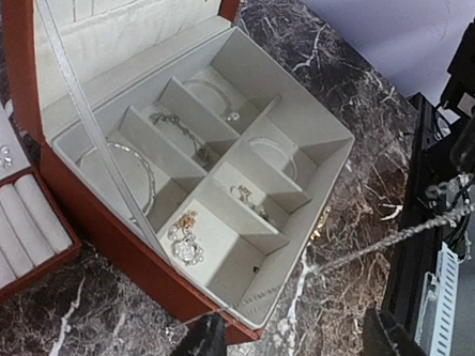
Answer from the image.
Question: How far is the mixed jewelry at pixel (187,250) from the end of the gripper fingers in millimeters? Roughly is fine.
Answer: 182 mm.

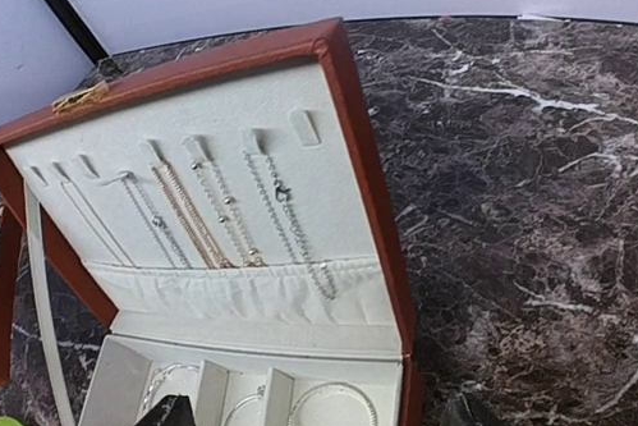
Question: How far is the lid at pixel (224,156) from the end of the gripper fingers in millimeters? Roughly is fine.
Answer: 127 mm.

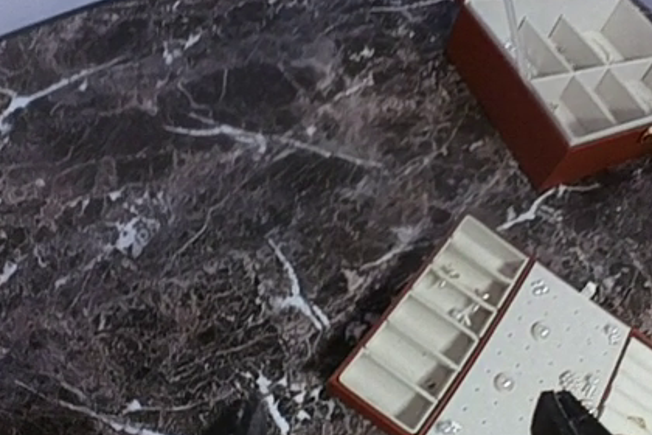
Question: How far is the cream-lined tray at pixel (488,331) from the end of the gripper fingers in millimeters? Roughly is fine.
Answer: 239 mm.

